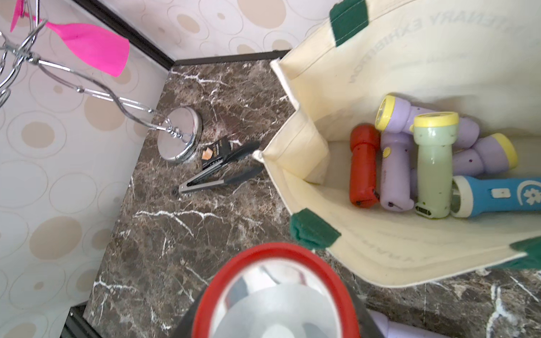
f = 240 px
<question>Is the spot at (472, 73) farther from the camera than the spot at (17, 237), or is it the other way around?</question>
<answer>It's the spot at (17, 237).</answer>
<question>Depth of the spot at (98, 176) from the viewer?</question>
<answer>The spot at (98, 176) sits about 69.5 centimetres away.</answer>
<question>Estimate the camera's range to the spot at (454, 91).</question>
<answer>Somewhere near 30.0 centimetres.</answer>
